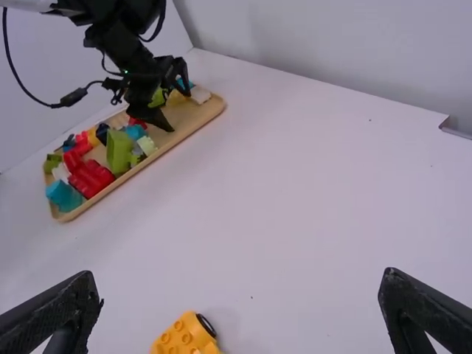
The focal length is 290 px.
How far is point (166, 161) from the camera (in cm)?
51.1
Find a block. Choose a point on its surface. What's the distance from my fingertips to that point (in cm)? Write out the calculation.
Where the fingertips would meet: pixel (239, 286), depth ≈ 9.5 cm
Block: pixel (61, 195), depth ≈ 50.2 cm
Ahead = object depth - fingertip depth = 50.2 - 9.5 = 40.7 cm
Right of the fingertips ≈ -30.7 cm
Down from the fingertips ≈ -0.9 cm
Distance = sqrt(ahead^2 + right^2 + down^2) = sqrt(40.7^2 + (-30.7)^2 + (-0.9)^2) = 51.0 cm
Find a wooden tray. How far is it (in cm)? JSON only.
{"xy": [187, 117], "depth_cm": 58.6}
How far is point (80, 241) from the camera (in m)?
0.443
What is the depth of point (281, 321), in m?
0.269
